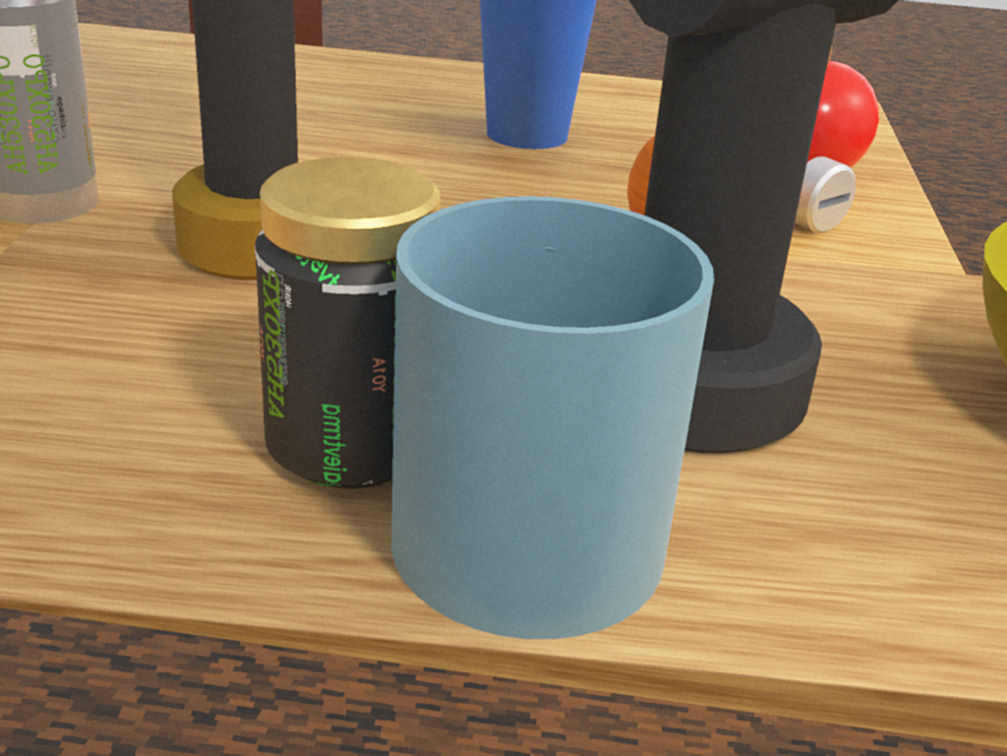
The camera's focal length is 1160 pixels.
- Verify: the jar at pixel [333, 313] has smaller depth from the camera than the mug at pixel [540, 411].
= No
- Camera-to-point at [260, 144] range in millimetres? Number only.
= 514
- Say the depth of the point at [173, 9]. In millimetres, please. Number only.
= 3801
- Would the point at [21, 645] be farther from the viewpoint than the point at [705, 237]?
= Yes
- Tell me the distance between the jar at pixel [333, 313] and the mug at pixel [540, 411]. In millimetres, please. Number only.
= 89
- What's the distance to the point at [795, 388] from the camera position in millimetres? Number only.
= 429
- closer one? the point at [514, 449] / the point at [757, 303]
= point at [514, 449]
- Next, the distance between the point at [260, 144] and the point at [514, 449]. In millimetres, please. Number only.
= 262
